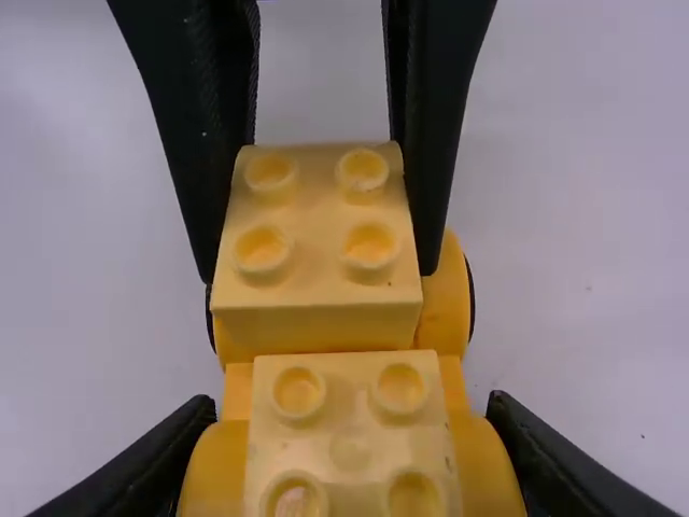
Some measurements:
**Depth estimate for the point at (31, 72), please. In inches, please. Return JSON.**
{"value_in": 7.6}

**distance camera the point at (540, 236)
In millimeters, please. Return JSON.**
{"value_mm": 139}

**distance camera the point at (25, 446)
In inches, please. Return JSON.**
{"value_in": 4.0}

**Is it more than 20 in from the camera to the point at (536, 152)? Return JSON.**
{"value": false}

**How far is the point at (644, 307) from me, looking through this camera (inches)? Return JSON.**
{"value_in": 4.9}

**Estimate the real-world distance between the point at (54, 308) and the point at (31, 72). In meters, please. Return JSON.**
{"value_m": 0.137}

